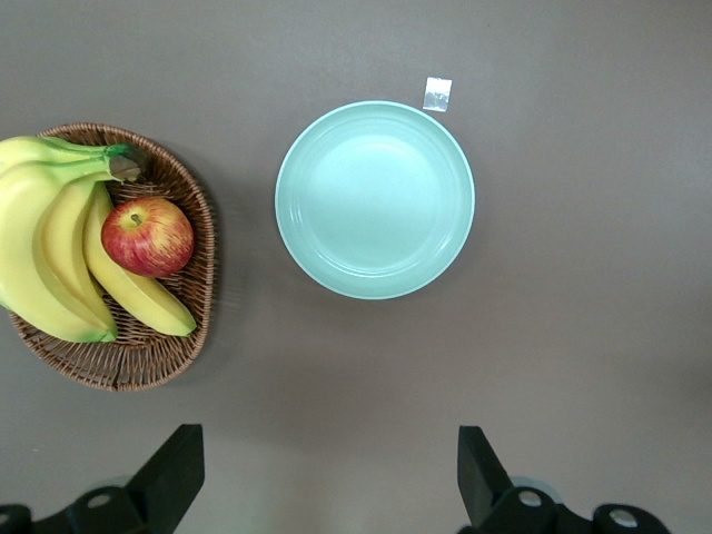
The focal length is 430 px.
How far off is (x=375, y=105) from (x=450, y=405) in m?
0.36

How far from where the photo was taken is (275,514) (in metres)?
0.58

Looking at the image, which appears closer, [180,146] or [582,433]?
[180,146]

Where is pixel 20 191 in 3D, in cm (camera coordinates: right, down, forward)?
(-25.7, -6.1, 32.4)

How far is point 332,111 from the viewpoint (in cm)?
39.7

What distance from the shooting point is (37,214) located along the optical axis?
33.6cm

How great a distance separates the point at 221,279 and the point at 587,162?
1.343ft

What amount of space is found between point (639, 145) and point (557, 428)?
0.35m

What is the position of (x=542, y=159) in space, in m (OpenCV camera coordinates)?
(0.189, -0.116, 0.445)

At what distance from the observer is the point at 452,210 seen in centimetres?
44.8

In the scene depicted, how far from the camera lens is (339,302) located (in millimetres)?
486

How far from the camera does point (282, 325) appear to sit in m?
0.49

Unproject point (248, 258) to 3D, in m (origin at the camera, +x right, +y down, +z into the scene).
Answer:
(-0.120, -0.014, 0.466)

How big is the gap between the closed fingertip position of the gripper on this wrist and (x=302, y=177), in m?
0.31

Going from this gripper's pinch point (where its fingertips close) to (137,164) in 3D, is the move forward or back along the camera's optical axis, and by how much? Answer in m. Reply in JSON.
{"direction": "forward", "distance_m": 0.197}

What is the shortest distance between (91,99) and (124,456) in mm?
424

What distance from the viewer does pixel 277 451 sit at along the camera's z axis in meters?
0.55

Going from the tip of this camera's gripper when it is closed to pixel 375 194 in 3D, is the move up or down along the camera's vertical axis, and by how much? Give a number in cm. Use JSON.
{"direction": "up", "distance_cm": 14.2}

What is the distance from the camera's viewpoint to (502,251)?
0.47m

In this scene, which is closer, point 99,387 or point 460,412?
point 99,387

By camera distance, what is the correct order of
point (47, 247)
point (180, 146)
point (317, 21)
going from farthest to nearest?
1. point (180, 146)
2. point (317, 21)
3. point (47, 247)

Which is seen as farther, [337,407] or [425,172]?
[337,407]

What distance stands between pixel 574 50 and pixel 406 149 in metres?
0.19

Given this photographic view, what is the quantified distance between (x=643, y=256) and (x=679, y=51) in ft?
0.68

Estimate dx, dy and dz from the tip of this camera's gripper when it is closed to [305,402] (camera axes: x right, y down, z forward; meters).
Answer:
(-0.056, 0.097, 0.362)

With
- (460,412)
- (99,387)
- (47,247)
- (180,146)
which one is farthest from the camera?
(460,412)

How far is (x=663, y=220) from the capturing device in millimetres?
470
